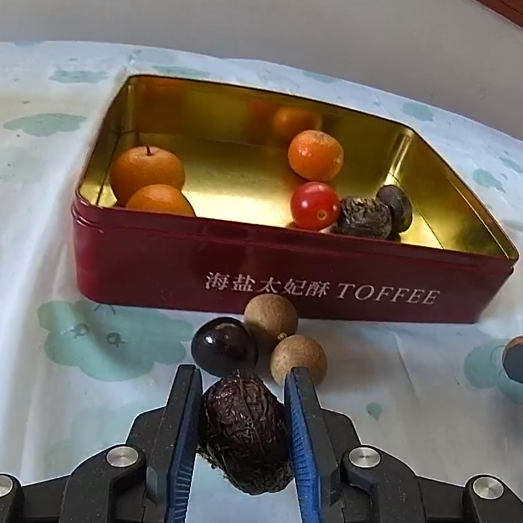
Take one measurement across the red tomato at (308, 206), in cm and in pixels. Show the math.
Physical size ≈ 2.9 cm
Edge pixels: (290, 206), (339, 206)
Apparent size = 339 − 290 = 49 px
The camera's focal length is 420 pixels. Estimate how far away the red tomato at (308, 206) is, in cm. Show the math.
Distance = focal length × physical size ÷ apparent size = 420 × 2.9 ÷ 49 = 24.9 cm
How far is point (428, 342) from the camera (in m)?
0.205
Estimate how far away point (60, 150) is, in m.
0.266
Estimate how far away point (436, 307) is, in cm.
20.7
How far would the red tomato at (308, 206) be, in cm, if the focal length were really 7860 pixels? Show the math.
Distance = focal length × physical size ÷ apparent size = 7860 × 2.9 ÷ 49 = 465.2 cm
